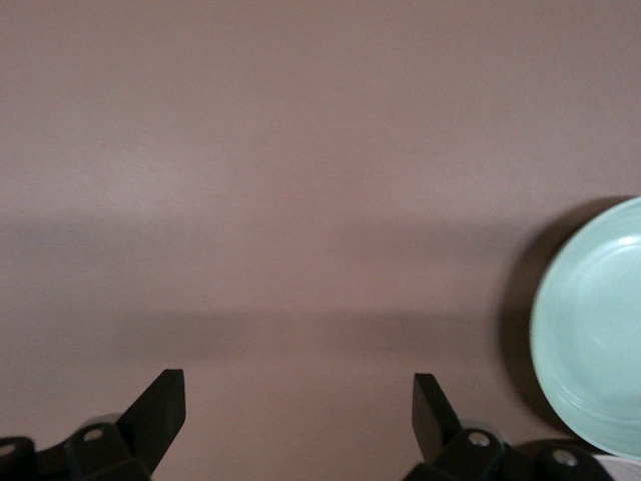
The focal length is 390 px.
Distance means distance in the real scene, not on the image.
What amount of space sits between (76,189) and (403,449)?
1.049 ft

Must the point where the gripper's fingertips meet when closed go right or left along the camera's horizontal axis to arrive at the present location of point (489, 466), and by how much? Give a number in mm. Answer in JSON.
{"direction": "right", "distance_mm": 51}

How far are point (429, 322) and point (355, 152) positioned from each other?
14.0 centimetres

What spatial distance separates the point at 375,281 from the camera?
0.295 metres

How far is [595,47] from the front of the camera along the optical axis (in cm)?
28.3

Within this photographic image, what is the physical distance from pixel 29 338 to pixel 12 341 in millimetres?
13

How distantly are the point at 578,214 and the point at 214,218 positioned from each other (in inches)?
10.82

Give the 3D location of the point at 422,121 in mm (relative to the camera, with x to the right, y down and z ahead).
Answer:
(73, -91, 285)

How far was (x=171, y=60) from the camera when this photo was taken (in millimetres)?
278

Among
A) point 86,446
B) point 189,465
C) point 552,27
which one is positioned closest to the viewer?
point 86,446

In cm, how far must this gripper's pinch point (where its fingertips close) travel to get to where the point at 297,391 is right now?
14.6

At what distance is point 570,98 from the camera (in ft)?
0.937

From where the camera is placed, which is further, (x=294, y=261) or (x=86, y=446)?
(x=294, y=261)

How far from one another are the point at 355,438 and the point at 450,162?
0.740 feet

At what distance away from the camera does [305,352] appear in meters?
0.298

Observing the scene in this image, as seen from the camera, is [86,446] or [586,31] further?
[586,31]

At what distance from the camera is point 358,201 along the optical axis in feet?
0.950

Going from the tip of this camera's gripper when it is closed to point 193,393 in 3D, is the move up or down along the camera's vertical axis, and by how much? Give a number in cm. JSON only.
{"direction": "down", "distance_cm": 5.3}

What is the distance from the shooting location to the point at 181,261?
0.953 feet

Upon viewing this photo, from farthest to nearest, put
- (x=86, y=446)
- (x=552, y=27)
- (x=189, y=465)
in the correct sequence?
(x=189, y=465) → (x=552, y=27) → (x=86, y=446)

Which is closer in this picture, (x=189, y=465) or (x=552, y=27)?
(x=552, y=27)

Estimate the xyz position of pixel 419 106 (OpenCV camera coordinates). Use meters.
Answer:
(0.070, -0.101, 0.284)

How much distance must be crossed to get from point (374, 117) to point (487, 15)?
0.110 metres

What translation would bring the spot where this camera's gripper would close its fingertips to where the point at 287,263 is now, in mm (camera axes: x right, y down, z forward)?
(-16, -49, 128)

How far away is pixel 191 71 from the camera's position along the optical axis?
0.916ft

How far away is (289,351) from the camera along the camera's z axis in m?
0.298

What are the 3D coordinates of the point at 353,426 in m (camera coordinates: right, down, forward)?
(0.023, 0.143, 0.304)
